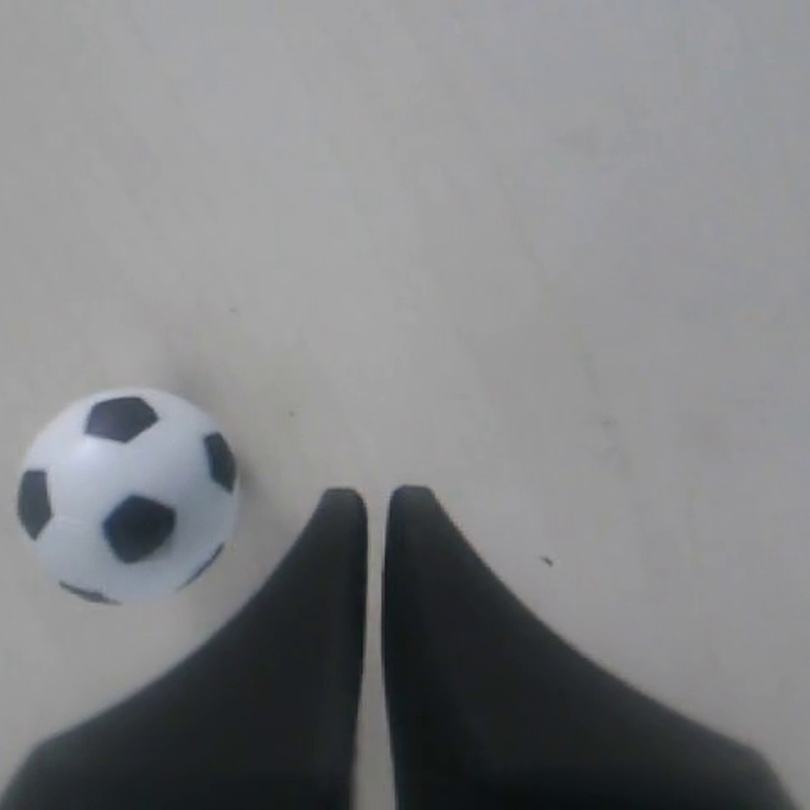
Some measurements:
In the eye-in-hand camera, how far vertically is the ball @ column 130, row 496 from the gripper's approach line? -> 1.2 centimetres up
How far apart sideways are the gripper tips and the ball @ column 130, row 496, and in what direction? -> 3.7 centimetres to the left
